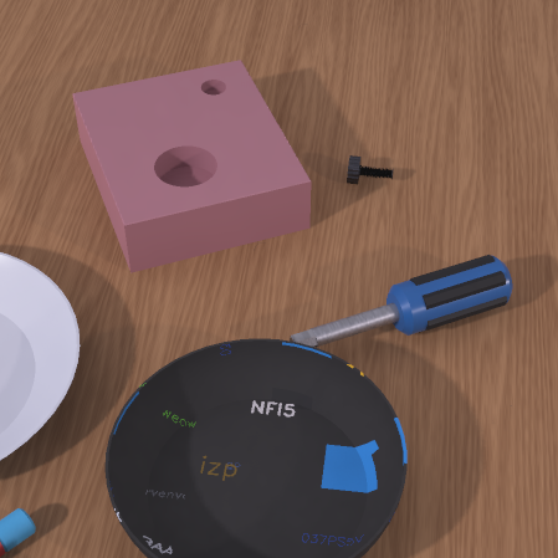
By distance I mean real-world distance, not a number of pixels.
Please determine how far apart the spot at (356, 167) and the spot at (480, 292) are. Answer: About 4.2 inches.
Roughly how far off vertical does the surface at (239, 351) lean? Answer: About 12°.
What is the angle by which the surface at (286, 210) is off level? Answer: About 90°.
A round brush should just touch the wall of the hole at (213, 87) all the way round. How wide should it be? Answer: About 0.5 inches.
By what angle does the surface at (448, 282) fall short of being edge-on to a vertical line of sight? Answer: About 84°.
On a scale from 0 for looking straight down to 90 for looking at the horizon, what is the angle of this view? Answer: About 44°.
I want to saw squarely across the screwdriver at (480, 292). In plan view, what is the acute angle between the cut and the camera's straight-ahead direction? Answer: About 22°.
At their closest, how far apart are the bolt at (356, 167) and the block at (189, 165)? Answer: About 1.1 inches.
